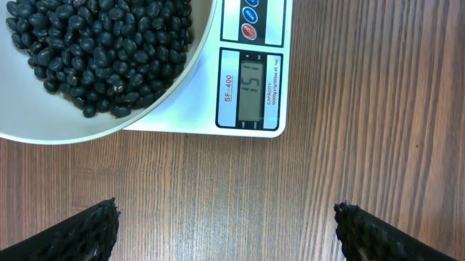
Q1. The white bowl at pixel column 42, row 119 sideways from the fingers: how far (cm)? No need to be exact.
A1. 12 cm left, more or less.

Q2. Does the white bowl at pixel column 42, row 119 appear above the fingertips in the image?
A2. Yes.

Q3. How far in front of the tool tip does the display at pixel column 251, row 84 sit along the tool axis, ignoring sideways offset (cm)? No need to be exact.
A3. Roughly 13 cm.

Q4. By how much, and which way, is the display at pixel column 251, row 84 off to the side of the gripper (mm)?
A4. Roughly 16 mm right.

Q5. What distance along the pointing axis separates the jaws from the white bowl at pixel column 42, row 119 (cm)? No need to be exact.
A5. Something like 6 cm.

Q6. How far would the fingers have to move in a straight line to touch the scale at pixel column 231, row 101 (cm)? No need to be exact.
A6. Something like 12 cm.

